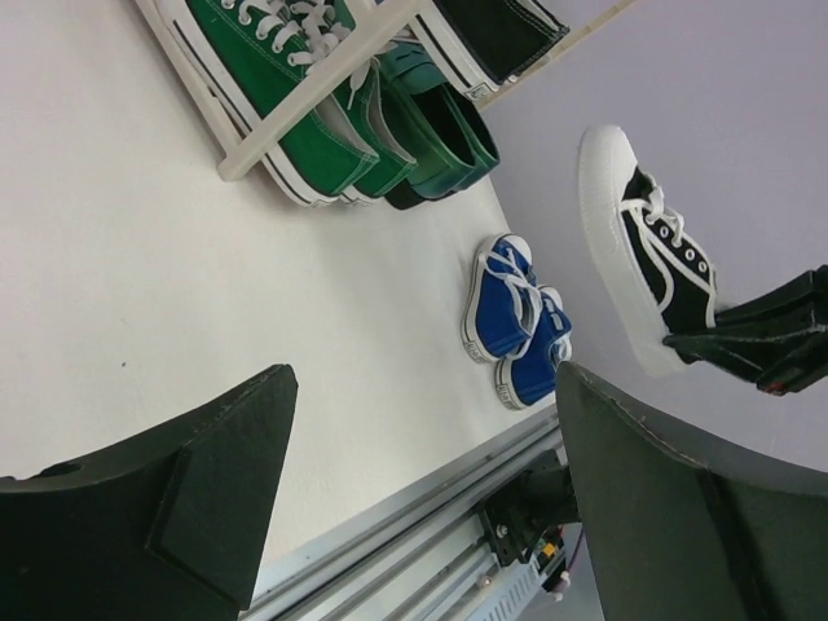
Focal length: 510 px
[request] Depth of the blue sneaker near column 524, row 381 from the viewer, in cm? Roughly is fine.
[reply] 62 centimetres.
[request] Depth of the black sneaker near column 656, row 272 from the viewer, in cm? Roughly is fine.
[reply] 42 centimetres.
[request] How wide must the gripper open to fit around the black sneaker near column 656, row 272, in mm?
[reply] 77 millimetres.
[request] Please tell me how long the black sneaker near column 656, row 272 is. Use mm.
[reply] 192 millimetres.
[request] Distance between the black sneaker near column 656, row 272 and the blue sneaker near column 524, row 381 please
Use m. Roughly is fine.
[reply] 0.25 metres.
